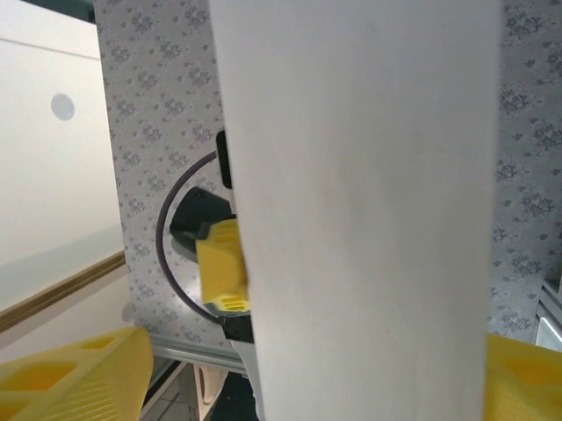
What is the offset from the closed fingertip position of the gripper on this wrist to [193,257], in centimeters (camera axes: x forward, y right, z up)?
(25.1, -9.0, -1.1)

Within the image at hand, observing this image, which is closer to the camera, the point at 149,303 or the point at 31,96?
the point at 149,303

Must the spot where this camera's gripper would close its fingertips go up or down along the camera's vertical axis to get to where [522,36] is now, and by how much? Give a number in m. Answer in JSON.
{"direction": "up", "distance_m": 0.314}

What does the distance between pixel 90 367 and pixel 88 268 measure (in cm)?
235.3

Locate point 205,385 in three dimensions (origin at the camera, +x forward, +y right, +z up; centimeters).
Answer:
(393.3, -89.1, -201.8)

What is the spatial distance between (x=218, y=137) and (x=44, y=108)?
196.8 cm

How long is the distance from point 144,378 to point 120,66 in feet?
2.76

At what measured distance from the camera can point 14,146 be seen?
5.270 feet

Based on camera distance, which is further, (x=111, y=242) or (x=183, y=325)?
(x=111, y=242)

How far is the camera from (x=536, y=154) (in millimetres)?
574

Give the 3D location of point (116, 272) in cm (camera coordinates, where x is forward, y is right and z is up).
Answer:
(232.9, -113.2, -42.0)

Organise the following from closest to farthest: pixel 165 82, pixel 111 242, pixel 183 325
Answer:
1. pixel 165 82
2. pixel 183 325
3. pixel 111 242

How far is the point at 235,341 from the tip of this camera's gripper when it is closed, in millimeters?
314

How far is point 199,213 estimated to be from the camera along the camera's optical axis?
0.31m

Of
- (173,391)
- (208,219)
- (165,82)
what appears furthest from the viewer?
(173,391)

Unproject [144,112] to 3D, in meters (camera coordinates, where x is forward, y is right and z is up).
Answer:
(0.780, -0.315, 0.225)

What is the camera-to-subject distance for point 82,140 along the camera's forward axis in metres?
1.99

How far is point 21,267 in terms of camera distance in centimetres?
168.2

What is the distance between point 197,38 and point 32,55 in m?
1.45

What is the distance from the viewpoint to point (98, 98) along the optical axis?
205.9 centimetres

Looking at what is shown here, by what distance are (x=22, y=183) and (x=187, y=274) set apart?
4.387 feet

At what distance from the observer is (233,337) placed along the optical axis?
1.221 ft

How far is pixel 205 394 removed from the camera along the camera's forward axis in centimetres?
396.5

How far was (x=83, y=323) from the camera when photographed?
207.1 cm

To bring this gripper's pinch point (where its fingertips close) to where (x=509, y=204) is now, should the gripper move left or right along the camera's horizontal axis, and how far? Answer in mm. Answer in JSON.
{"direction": "right", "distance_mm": 404}

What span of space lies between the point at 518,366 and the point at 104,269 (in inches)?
98.20

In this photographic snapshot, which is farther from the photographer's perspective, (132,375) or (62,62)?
(62,62)
